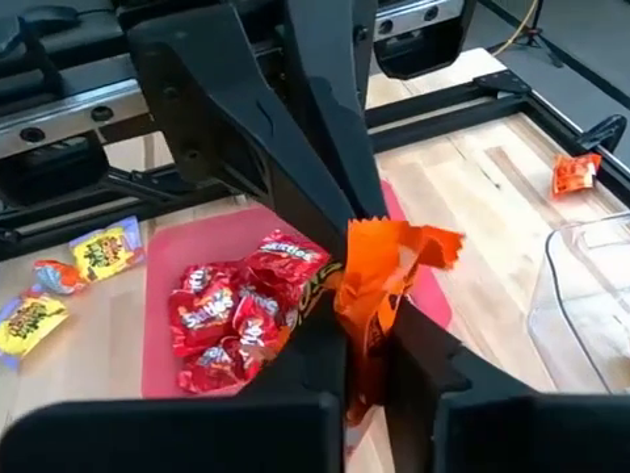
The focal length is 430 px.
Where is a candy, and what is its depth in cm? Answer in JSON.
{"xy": [106, 250], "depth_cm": 50.3}
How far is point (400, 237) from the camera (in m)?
0.090
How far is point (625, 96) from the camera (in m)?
1.970
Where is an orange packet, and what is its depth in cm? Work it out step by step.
Location: (574, 172)
Endpoints: (553, 175), (595, 175)
Apparent size = 595 − 553 = 42 px
Actual size ≈ 4.5 cm
Depth = focal length × actual size / apparent size = 430 × 4.5 / 42 = 46.1 cm
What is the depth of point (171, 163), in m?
0.580
